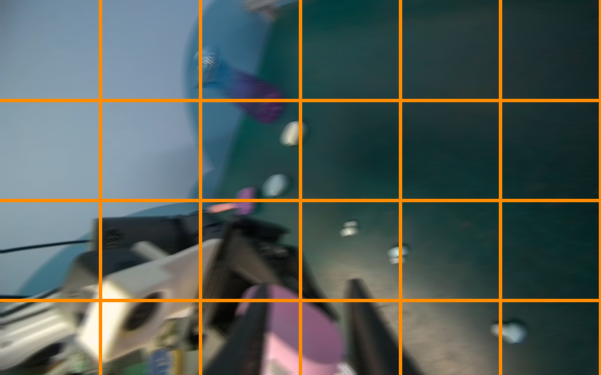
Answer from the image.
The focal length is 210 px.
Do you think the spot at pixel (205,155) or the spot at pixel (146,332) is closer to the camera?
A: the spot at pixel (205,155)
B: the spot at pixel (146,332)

B

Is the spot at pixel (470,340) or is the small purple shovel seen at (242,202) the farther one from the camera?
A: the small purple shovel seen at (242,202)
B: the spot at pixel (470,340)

A

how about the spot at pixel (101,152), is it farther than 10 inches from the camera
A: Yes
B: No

A

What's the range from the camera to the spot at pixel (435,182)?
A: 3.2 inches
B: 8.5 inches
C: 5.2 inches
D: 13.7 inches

D

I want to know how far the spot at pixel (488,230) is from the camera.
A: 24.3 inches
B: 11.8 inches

B

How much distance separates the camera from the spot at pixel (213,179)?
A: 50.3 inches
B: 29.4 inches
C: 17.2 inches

B

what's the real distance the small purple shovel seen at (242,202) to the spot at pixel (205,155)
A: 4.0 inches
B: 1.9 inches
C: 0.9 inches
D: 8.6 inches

D

